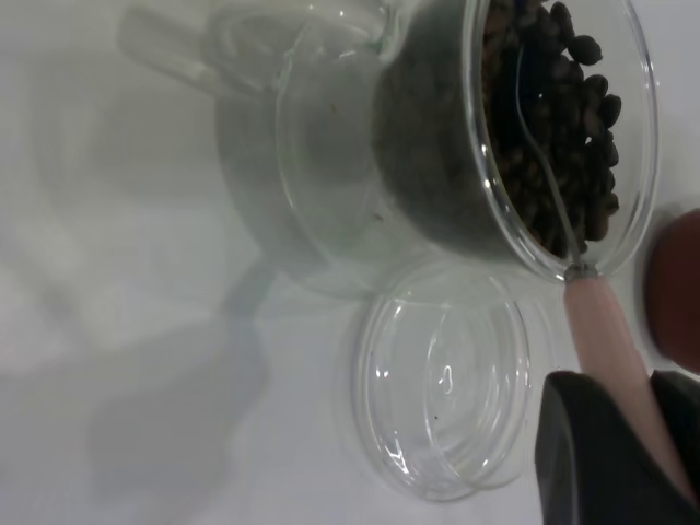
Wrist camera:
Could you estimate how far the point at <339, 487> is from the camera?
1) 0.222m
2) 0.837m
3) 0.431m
1)

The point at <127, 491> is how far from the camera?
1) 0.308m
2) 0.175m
2)

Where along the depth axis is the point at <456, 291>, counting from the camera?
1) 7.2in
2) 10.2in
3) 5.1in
2)

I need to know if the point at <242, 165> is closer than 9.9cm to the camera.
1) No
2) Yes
1)

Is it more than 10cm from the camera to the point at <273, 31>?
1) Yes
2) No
1)

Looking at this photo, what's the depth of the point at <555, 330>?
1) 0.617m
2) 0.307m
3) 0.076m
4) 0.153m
2)

